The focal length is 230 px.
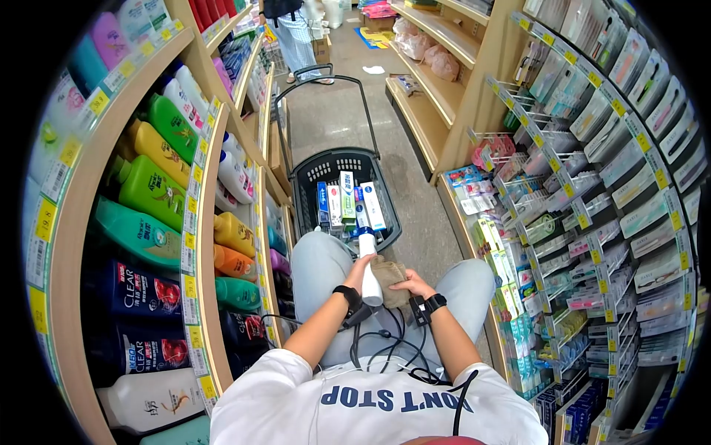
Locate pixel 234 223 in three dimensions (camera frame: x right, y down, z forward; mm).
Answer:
(-355, -29, 515)

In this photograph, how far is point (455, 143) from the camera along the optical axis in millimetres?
965

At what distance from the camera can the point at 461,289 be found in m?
0.522

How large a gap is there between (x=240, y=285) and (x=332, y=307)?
0.243 metres

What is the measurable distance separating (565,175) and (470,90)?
480 mm

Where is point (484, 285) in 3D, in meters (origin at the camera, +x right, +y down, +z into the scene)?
(0.299, 0.134, 0.531)

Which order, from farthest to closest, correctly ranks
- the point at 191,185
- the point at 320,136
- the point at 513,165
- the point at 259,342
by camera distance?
the point at 320,136 > the point at 513,165 > the point at 259,342 > the point at 191,185

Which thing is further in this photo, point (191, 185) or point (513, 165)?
point (513, 165)

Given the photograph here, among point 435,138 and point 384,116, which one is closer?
point 435,138

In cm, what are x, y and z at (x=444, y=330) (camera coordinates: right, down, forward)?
(16.3, 21.0, 44.8)

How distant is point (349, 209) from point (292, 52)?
1.782 meters

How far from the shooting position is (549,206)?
2.185 feet

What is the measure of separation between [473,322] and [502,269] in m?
0.504

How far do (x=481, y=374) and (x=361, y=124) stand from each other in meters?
1.588

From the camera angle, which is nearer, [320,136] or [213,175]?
[213,175]

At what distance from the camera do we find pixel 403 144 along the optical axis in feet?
4.569

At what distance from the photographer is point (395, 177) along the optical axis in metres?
1.324

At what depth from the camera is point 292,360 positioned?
13.01 inches

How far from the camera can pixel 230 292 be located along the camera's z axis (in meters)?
0.436

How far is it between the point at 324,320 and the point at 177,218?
1.107 ft

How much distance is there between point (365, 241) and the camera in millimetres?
610

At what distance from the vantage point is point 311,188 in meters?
0.985

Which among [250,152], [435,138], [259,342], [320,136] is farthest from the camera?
[320,136]
